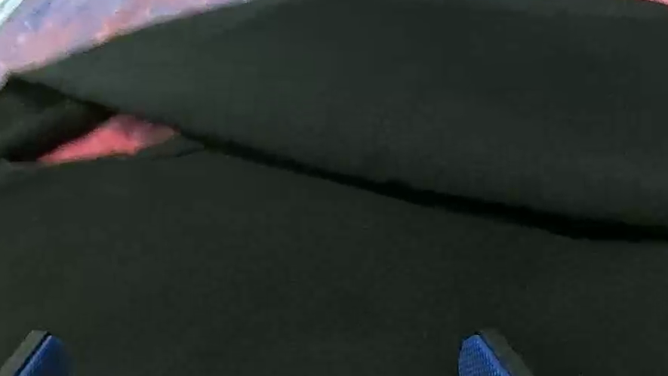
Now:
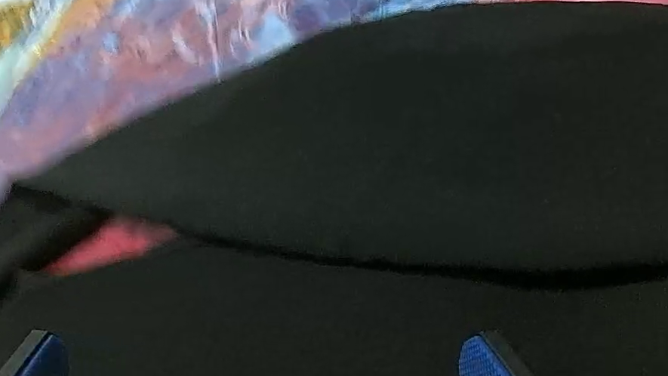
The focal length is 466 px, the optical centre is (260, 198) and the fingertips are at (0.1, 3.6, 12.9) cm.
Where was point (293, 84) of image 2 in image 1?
[322, 11]
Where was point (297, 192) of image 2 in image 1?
[315, 104]
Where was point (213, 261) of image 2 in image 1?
[215, 166]
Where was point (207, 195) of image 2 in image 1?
[218, 97]
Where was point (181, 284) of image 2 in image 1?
[174, 180]
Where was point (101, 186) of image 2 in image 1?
[103, 84]
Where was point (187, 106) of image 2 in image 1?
[207, 18]
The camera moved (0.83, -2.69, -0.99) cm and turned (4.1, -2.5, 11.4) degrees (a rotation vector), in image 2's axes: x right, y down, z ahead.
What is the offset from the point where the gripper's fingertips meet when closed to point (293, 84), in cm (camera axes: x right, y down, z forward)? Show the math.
Same point in image 1: (322, 11)
Lens distortion: too large to triangulate
Depth ≈ 24.1 cm
Right of the camera = (x − centre x) × depth ÷ focal length = (293 − 260) × 24.1 ÷ 466 = 1.7 cm
Down from the camera = (y − centre y) × depth ÷ focal length = (84 − 198) × 24.1 ÷ 466 = -5.9 cm
From the fingertips = (right, down, depth) − fingertips = (1.7, -5.9, 24.1) − (0.1, 3.6, 12.9) = (1.6, -9.5, 11.2) cm
Between the fingers? no
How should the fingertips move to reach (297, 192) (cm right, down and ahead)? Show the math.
Same point in image 1: (315, 104)
Lens distortion: small
Corrected for the turn = (315, 104) rotated by (-4.1, 2.5, -11.4) degrees = (318, 127)
Shift in y = 127 − 192 = -65 px
Pixels from centre = 127 − 198 = -71 px
Depth = (focal length × move down − pixels from centre × move ahead) ÷ shift = (466 × (-2.69) − (-71) × (-0.99)) ÷ (-65) = (-1253.54 − 70.29) ÷ (-65) = -1323.83 ÷ (-65) = 20.4 cm
Right of the camera = (x − centre x) × depth ÷ focal length = (297 − 260) × 20.4 ÷ 466 = 1.6 cm
Down from the camera = (y − centre y) × depth ÷ focal length = (192 − 198) × 20.4 ÷ 466 = -0.3 cm
From the fingertips = (right, down, depth) − fingertips = (1.6, -0.3, 20.4) − (0.1, 3.6, 12.9) = (1.5, -3.9, 7.5) cm
Between the fingers? no
